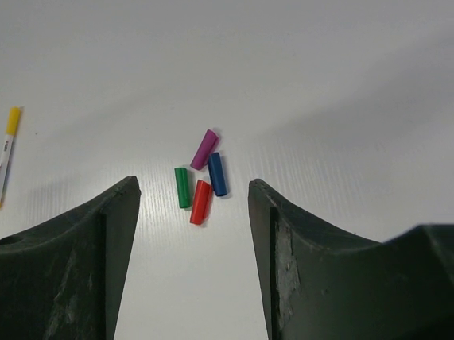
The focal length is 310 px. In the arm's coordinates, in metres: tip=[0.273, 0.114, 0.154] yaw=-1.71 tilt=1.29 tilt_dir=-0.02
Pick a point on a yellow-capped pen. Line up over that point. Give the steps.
Yellow-capped pen: at (14, 113)
Going straight down, the gripper lands at: (262, 223)
Gap right in the image ≈ -0.330 m
Gap up in the image ≈ 0.161 m
Image right, in the arm's axes = (cos(yaw), sin(yaw)) = (cos(-1.71), sin(-1.71)) = (-0.139, -0.990)
Image up, in the arm's axes = (-sin(yaw), cos(yaw)) = (0.990, -0.139)
Move = gap right · image right + gap up · image up = -0.330 · (-0.139, -0.990) + 0.161 · (0.990, -0.139) = (0.205, 0.304) m
Target = tip + move = (0.273, 0.114) + (0.205, 0.304) = (0.478, 0.418) m
Distance to move = √(0.205² + 0.304²) = 0.367 m
Lined up already (within 0.02 m)? 0.367 ≥ 0.02, so no
